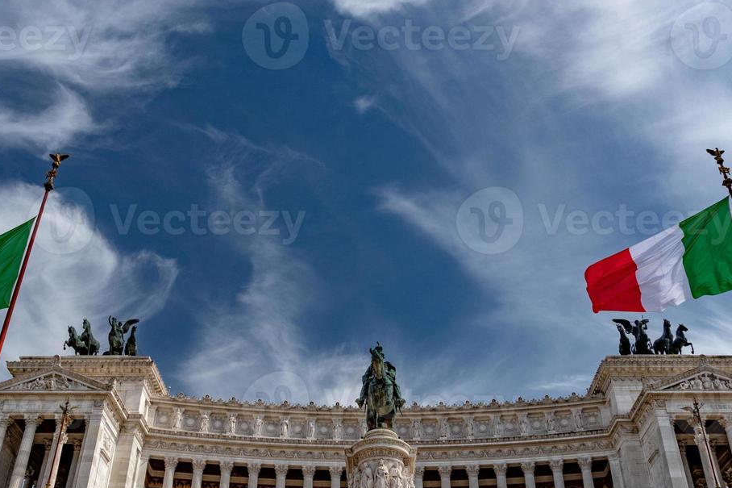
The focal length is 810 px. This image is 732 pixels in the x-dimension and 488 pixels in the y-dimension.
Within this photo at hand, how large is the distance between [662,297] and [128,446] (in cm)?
4828

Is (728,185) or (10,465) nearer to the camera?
(728,185)

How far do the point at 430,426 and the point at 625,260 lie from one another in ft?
146

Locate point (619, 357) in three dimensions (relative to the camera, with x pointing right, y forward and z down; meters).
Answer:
(20.99, 68.19, 9.48)

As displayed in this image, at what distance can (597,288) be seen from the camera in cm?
3155

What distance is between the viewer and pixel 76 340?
71667mm

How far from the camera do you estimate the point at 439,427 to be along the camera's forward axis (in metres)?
72.5

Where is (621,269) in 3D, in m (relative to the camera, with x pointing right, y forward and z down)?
(9.63, 31.10, 0.97)

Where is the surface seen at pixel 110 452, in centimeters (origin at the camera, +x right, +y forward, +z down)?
(-2019, 6320, 1648)

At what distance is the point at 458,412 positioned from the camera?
239ft

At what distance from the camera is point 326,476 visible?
233 ft

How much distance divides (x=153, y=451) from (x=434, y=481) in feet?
80.9

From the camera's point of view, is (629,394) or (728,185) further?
(629,394)

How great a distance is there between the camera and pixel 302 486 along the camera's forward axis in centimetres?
7126

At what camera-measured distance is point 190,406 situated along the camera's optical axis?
230ft

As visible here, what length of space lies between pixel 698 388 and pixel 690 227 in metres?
37.0

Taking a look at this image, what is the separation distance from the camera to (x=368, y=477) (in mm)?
38132

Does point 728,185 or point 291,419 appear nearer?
point 728,185

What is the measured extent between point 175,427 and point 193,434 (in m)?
1.76

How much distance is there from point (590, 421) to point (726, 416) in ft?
39.2

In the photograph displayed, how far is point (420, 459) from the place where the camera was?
231ft
